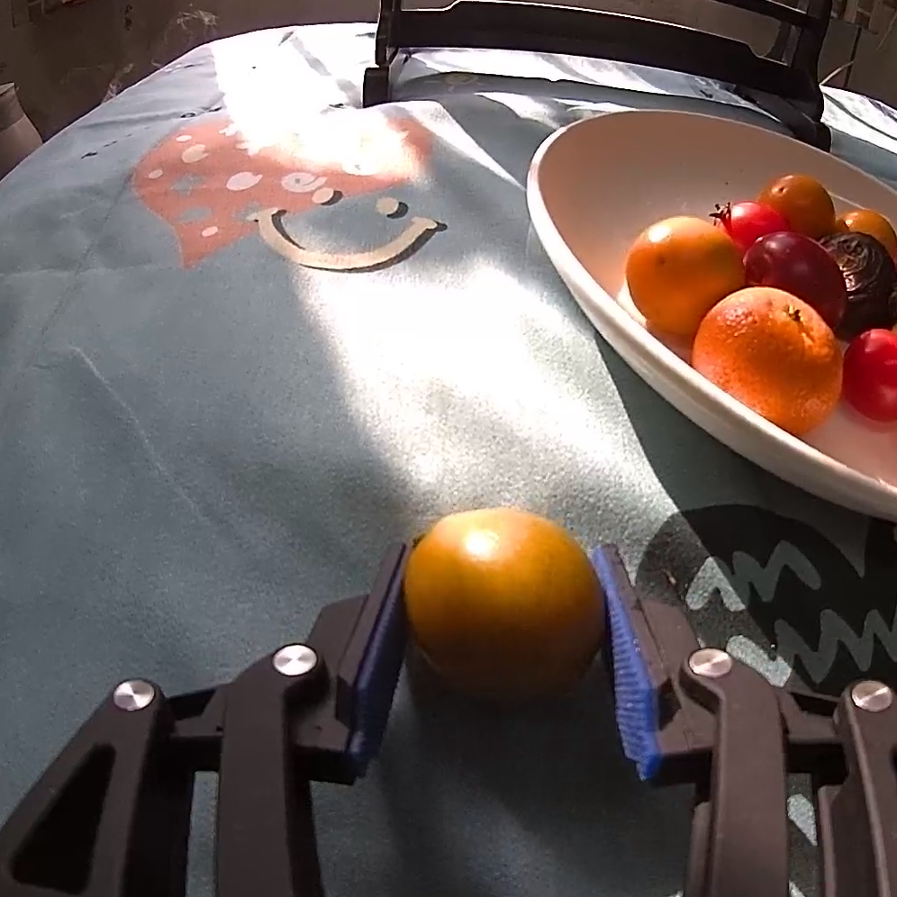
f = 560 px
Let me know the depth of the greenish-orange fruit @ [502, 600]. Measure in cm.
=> 9.3 cm
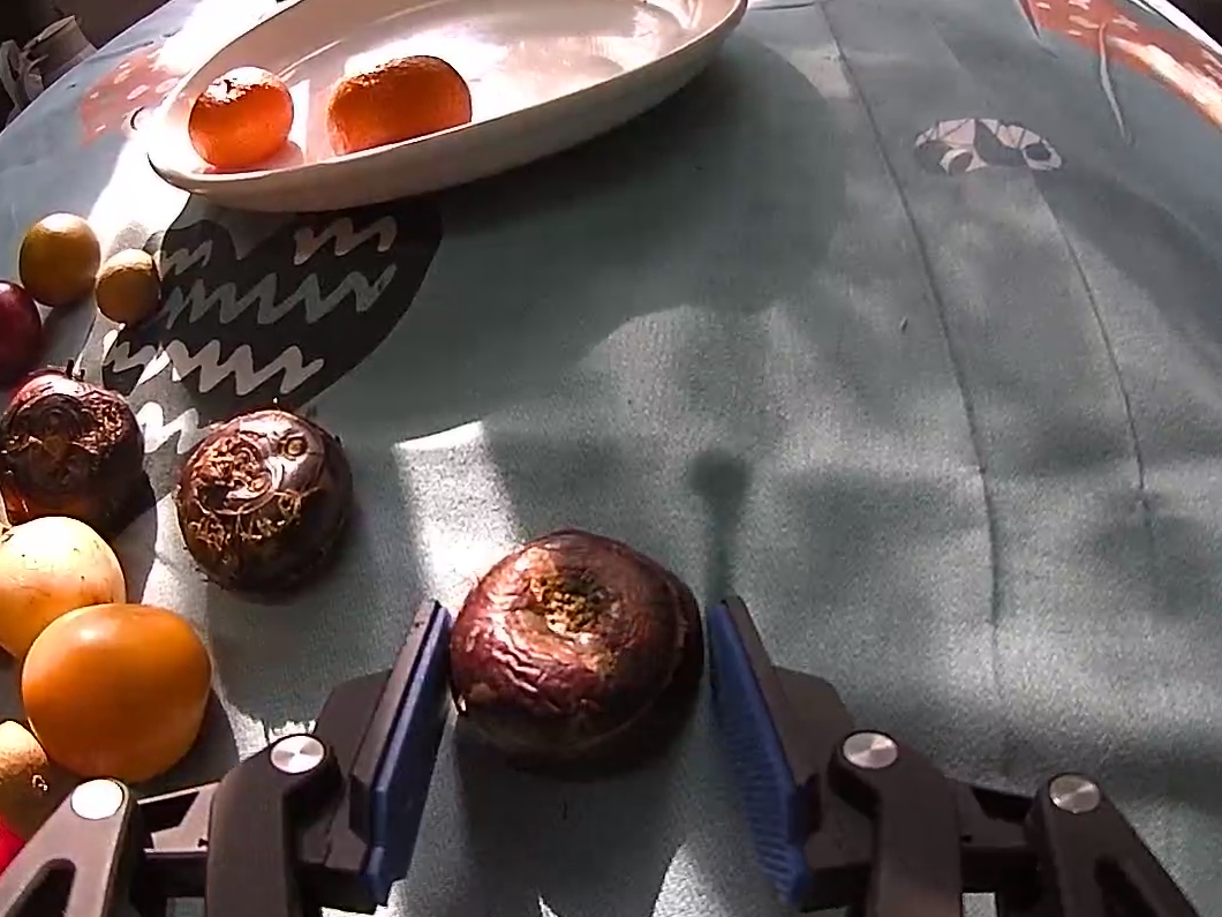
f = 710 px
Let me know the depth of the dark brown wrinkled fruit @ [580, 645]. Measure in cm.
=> 10.7 cm
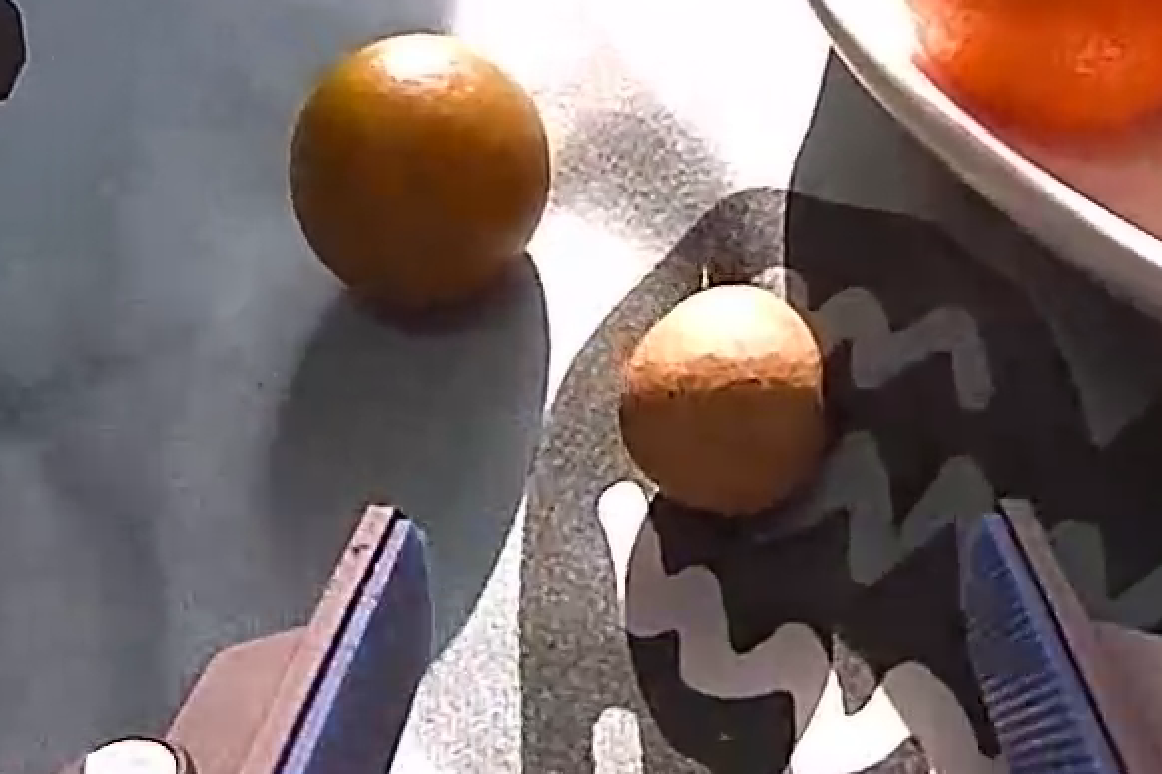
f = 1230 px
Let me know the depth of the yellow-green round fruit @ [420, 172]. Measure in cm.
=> 16.4 cm
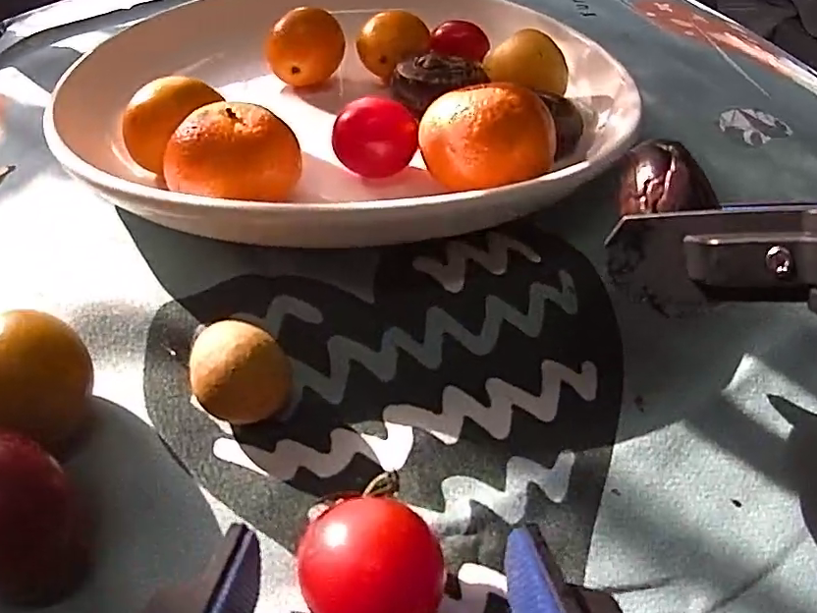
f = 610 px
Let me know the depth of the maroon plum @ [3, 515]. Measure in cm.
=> 10.6 cm
